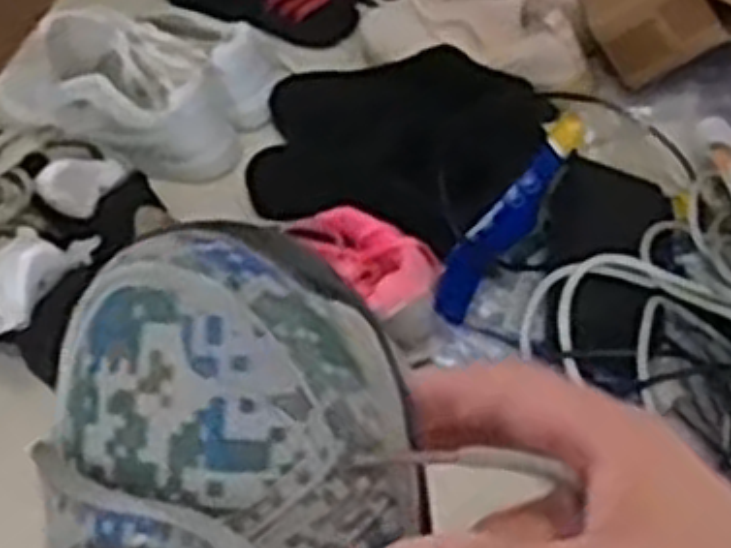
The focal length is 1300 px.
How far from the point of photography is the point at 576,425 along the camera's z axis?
0.338 m

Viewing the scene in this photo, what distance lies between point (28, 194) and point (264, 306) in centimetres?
90.9

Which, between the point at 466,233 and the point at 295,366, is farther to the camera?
the point at 466,233

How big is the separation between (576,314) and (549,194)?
14.9 centimetres

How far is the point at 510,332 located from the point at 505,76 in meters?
0.277

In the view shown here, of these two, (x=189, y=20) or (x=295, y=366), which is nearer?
(x=295, y=366)

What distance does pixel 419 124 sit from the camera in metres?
1.142

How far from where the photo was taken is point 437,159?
1112 mm

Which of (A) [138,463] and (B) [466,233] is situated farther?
(B) [466,233]

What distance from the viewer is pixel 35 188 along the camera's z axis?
3.881 feet

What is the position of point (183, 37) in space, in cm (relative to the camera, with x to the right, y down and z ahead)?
(-16.2, -21.9, 129.4)

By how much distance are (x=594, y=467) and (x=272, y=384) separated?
0.085 meters

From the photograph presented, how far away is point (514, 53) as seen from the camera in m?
1.244

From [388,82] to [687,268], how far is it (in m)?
0.325

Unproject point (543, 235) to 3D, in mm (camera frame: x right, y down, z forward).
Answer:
(156, -35, 1137)

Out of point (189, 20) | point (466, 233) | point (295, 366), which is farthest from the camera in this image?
point (189, 20)

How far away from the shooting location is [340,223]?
112.1 centimetres

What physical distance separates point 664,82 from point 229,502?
1048 millimetres

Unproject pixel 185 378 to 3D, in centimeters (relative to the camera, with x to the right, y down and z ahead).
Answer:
(-4.0, 2.4, 31.2)

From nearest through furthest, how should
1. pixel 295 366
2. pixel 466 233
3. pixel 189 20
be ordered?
pixel 295 366, pixel 466 233, pixel 189 20

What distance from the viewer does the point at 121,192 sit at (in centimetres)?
117.7

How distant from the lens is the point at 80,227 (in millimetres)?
1179

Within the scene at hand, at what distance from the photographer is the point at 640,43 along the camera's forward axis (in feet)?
4.067
